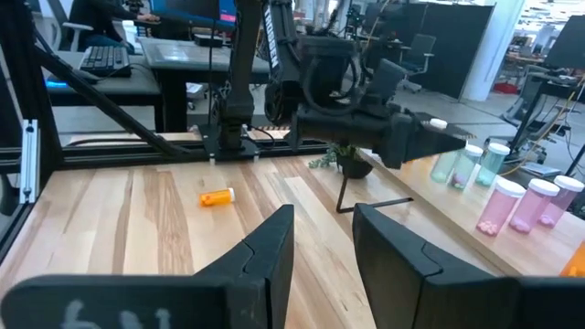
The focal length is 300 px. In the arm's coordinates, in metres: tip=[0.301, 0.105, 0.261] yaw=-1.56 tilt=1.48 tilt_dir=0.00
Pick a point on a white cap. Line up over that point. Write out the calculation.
White cap: pixel (545, 187)
Spot straight below the gripper: below the picture
Offset right in the picture ≈ 0.270 m
Offset up in the picture ≈ 0.190 m
Picture right, in the arm's axes = (cos(yaw), sin(yaw)) = (cos(-1.56), sin(-1.56)) = (0.011, -1.000)
Picture up, in the arm's axes = (-sin(yaw), cos(yaw)) = (1.000, 0.011)
Move = offset right * picture right + offset up * picture up = 0.270 * (0.011, -1.000) + 0.190 * (1.000, 0.011) = (0.193, -0.268) m
New position = tip + move = (0.301, 0.105) + (0.193, -0.268) = (0.494, -0.163) m
Length of the move = sqrt(0.193^2 + (-0.268)^2) = 0.330 m
Already lined up (within 0.02 m)? 0.330 >= 0.02, so no
